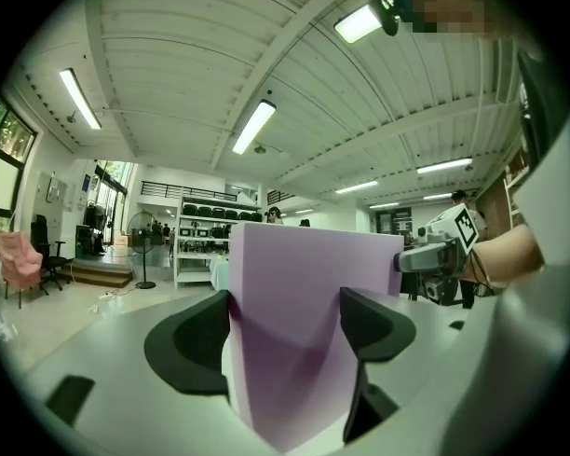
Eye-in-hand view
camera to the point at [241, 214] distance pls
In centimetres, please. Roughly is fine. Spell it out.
three hundred sixteen centimetres
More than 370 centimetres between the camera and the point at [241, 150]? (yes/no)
no
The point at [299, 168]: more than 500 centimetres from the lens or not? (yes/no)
no
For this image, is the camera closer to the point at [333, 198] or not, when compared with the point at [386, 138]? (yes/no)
no
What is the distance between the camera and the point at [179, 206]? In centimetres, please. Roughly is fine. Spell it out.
two hundred thirty-five centimetres
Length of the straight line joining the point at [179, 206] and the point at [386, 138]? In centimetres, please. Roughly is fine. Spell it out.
three hundred ninety-one centimetres
